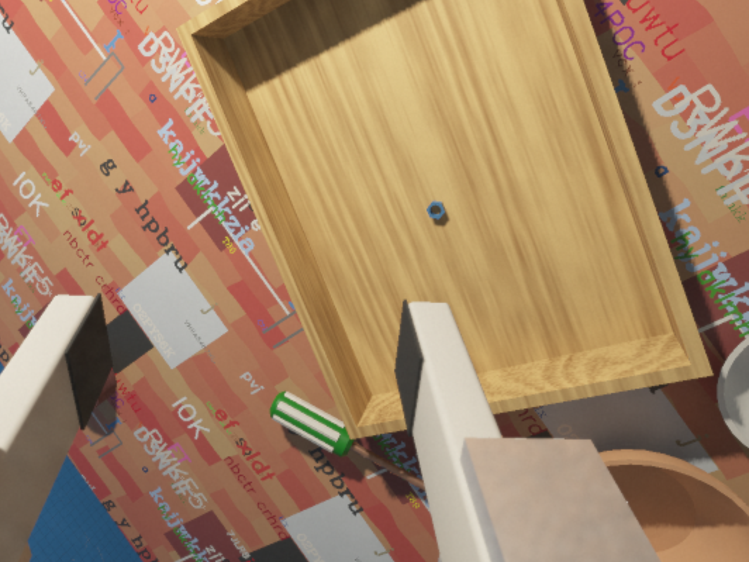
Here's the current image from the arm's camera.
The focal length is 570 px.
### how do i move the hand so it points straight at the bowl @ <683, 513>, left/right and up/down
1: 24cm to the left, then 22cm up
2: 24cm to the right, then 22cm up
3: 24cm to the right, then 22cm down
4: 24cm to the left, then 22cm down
3

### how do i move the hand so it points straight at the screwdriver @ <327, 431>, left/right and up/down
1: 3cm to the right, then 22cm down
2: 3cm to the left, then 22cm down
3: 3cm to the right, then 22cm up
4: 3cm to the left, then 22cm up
1

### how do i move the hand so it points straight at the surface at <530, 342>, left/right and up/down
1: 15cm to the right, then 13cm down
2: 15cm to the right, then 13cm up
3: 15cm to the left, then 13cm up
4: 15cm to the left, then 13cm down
1

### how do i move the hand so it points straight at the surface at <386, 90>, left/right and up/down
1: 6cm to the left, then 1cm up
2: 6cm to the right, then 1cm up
2

